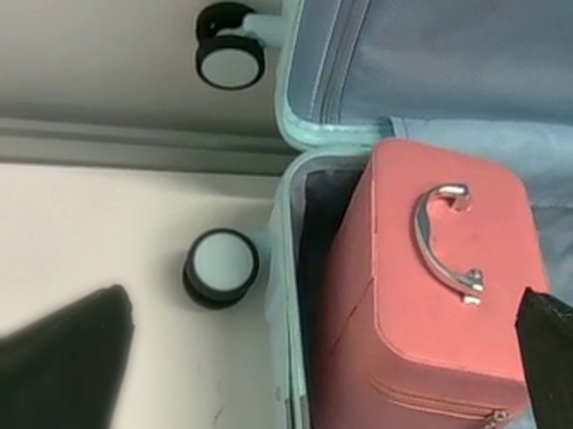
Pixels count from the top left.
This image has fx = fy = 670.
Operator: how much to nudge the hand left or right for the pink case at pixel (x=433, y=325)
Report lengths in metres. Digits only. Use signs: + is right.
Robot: +0.054
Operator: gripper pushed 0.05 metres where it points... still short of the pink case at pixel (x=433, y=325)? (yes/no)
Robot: Yes.
